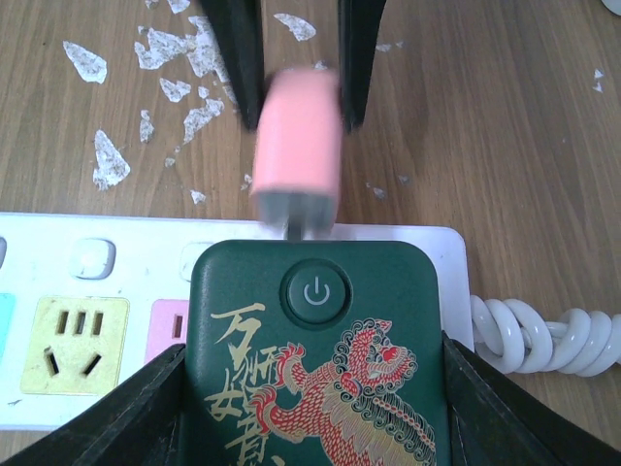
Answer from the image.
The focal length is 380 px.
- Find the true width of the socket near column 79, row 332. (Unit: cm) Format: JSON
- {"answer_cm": 3.3}
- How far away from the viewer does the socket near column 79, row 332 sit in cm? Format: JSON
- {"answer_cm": 13.6}
